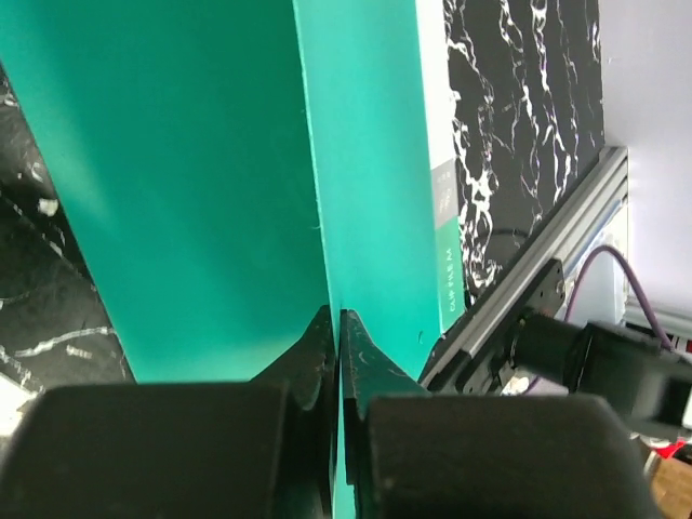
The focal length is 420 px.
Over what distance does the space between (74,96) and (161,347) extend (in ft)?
0.357

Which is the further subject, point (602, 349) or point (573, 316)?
point (573, 316)

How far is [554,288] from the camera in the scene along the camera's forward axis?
18.79 inches

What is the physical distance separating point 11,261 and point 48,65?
0.075m

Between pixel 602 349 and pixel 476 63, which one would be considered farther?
pixel 602 349

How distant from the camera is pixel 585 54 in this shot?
0.428 meters

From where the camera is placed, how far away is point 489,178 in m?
0.364

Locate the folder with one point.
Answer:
[195, 162]

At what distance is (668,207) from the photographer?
1.875 ft

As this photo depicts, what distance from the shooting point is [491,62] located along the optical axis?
0.331 meters

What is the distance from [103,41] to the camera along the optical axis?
148 mm

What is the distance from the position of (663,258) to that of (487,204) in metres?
0.440

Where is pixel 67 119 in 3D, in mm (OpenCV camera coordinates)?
(-105, -54, 156)

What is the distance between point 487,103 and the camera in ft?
1.109

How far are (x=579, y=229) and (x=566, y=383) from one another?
211 mm

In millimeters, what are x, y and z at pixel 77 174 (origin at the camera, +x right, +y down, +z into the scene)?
(-106, -35, 163)

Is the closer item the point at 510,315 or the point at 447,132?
the point at 447,132

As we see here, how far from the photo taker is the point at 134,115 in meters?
0.158
